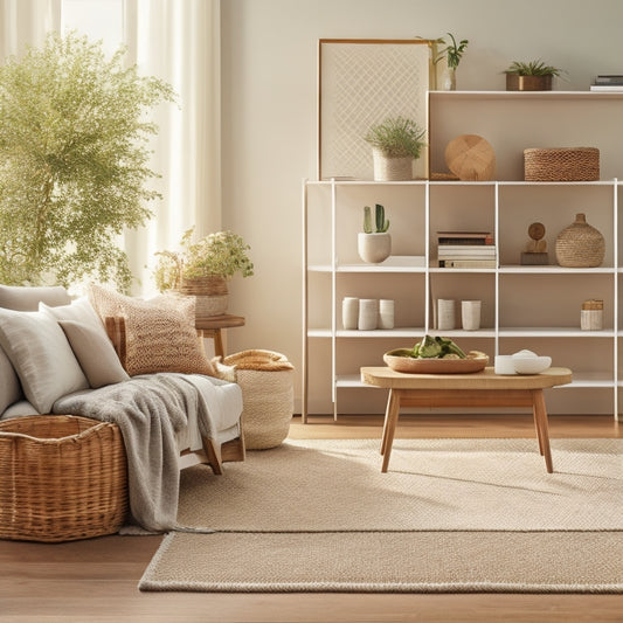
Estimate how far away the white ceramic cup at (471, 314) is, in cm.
606.2
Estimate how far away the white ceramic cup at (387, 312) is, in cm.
610.9
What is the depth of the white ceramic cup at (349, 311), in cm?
610.9
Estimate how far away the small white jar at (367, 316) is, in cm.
607.4
